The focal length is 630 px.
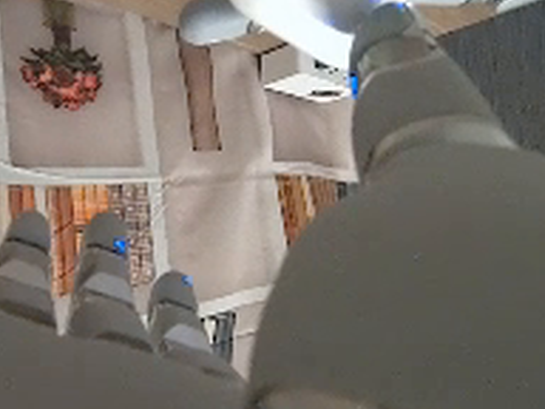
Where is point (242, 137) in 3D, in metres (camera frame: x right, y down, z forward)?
(-0.045, -0.083, 0.848)

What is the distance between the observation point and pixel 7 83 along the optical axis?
0.60 metres

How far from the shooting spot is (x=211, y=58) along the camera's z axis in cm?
82.9

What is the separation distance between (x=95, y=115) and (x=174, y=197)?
13.3cm

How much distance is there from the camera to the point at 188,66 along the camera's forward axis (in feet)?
2.61

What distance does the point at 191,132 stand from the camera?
780 mm

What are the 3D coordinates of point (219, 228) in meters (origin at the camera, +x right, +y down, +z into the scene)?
(-0.070, 0.027, 0.791)

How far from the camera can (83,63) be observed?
2.215 feet

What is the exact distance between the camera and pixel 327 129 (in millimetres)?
1001

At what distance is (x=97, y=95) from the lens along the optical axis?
68.4 centimetres

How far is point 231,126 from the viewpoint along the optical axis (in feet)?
2.74

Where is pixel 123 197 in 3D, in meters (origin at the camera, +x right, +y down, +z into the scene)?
(-0.170, -0.008, 0.690)

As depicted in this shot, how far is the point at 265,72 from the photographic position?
2.939 feet
